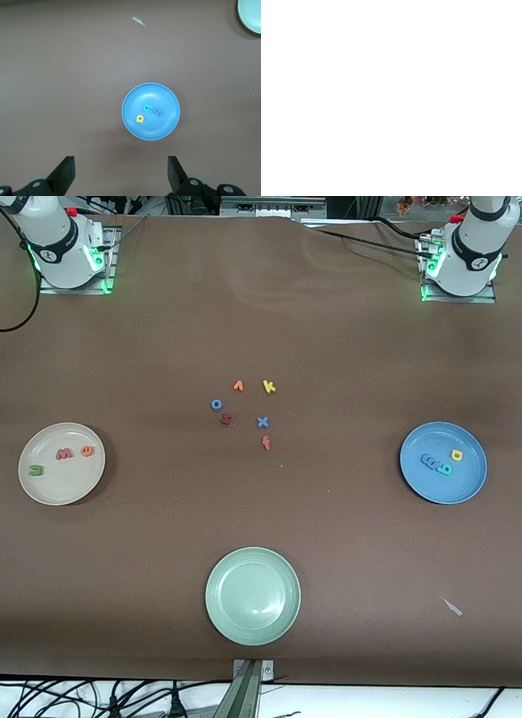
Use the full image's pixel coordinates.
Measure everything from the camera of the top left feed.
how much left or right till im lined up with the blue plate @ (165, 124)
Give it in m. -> right 0.127
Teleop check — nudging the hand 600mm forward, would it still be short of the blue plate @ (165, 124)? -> nope
